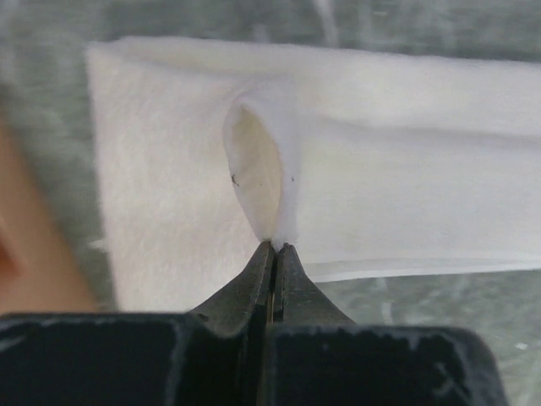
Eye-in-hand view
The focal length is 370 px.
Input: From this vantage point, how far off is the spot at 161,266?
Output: 261 millimetres.
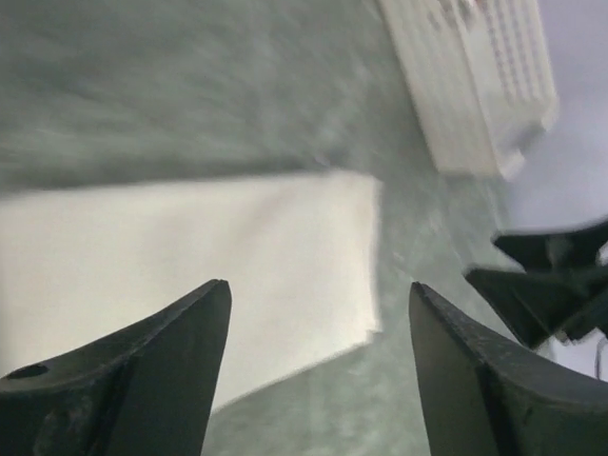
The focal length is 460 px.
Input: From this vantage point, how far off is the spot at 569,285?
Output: 311 millimetres.
